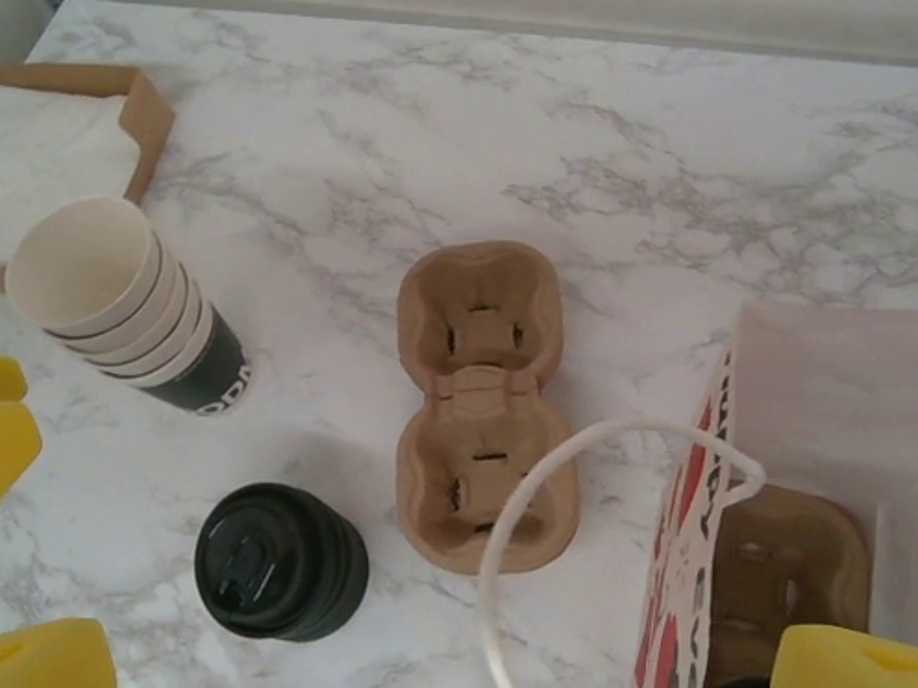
The brown pulp tray near x=478, y=306 doesn't move. Which way, right or left, does the paper bag near x=889, y=413 need to travel in the image to reach it?
(A) right (B) left
(B)
Seen from the camera, does the paper bag near x=889, y=413 have to move closer or farther to get over to the brown pulp tray near x=478, y=306?
(A) closer (B) farther
(B)
Is the paper bag near x=889, y=413 down or up from the brown pulp tray near x=478, y=306, going by the image?
(A) up (B) down
(B)
